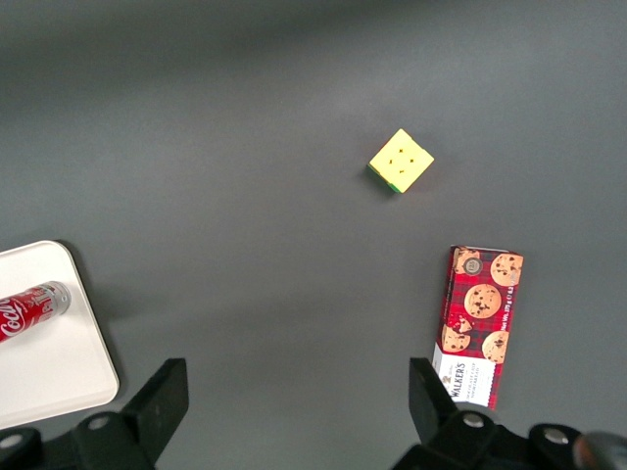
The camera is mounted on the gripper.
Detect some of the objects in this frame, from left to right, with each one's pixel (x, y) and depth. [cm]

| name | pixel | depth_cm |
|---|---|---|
| red coca-cola bottle | [36, 305] | 51.2 |
| white tray | [62, 364] | 58.7 |
| yellow sponge cube | [401, 162] | 46.2 |
| red cookie box | [477, 312] | 50.2 |

